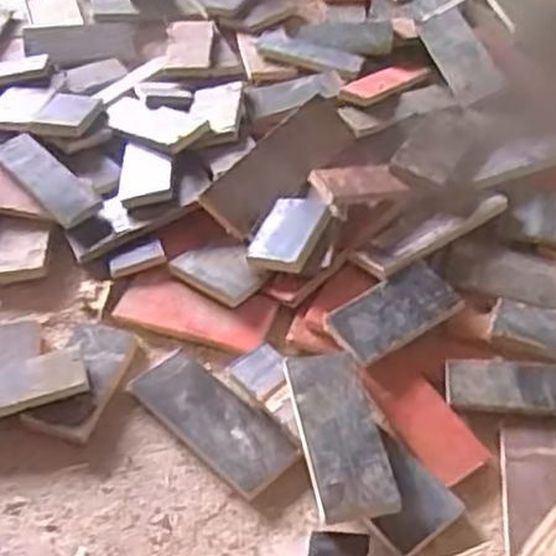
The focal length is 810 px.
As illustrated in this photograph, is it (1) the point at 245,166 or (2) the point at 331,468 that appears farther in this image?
(1) the point at 245,166

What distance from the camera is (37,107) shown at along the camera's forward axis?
102.0 cm

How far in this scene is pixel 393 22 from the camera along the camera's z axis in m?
1.161

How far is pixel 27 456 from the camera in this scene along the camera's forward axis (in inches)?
28.06

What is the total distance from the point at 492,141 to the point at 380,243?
0.209m

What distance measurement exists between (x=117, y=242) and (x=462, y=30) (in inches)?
23.78

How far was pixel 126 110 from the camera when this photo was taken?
1.013m

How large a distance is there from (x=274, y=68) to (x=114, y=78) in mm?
217

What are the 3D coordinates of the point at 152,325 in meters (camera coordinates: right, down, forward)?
(-0.123, 0.046, 0.804)

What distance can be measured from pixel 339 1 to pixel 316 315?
25.42 inches

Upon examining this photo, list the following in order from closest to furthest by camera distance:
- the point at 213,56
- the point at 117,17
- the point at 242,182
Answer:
the point at 242,182 < the point at 213,56 < the point at 117,17

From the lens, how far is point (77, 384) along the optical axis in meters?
0.727

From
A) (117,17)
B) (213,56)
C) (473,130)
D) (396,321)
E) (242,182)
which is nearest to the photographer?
(396,321)

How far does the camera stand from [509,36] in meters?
1.127

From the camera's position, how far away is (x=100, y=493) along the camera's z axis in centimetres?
68.9

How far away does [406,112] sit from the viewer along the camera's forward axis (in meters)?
0.997

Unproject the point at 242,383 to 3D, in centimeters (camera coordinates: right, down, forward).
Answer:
(-3.3, 9.5, 74.2)

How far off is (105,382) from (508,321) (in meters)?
0.383

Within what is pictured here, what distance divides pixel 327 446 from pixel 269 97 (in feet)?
1.651

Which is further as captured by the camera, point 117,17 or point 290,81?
point 117,17

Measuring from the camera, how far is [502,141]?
0.942m

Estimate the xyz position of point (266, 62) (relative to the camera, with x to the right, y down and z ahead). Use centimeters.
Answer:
(-1.5, -29.5, 110.4)

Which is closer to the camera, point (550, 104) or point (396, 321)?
point (396, 321)
